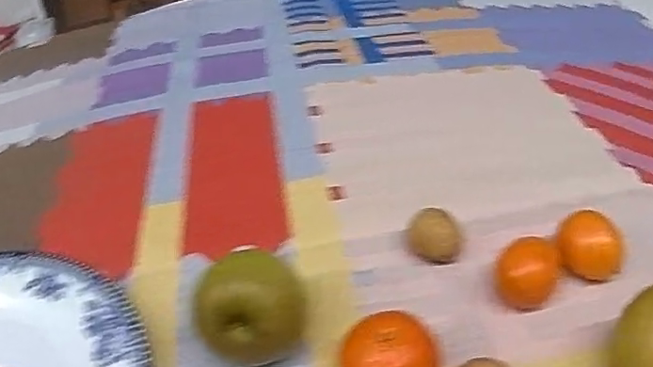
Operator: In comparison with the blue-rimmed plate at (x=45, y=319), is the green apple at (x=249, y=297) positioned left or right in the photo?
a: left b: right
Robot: b
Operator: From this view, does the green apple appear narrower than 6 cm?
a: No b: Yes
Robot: b
